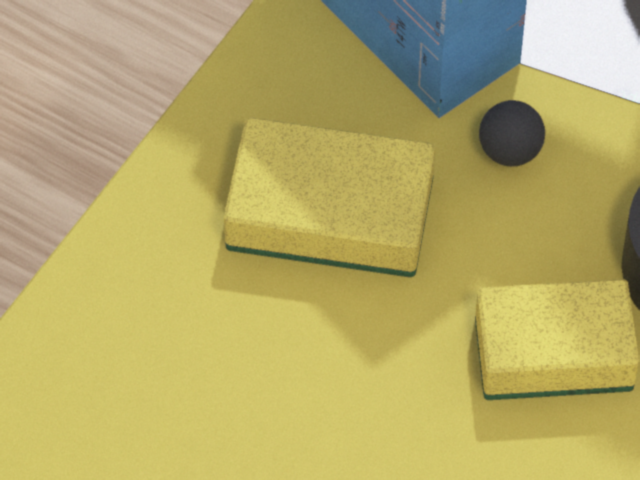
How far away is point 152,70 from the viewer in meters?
2.68

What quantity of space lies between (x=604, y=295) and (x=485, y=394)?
8.9cm

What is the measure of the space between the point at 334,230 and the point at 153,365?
0.13 meters

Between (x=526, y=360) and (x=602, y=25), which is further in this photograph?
(x=602, y=25)

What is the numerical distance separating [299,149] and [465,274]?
0.402ft

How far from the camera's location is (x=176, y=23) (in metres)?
2.71

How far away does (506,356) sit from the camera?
5.630ft

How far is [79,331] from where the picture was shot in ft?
5.79

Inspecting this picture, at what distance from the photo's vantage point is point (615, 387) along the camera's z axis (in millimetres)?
1739

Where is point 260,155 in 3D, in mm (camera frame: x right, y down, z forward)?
(-35, -50, 1786)

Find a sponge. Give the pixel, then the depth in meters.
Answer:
[329, 197], 1.771 meters

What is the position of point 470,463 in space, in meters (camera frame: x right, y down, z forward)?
(0.085, 0.127, 1.719)

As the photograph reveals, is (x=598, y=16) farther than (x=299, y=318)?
Yes

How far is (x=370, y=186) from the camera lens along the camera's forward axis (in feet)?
5.82

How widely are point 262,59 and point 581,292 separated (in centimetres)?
26.6

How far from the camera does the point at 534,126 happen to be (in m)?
1.80

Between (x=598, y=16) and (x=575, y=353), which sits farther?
(x=598, y=16)

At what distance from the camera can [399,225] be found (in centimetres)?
176.1
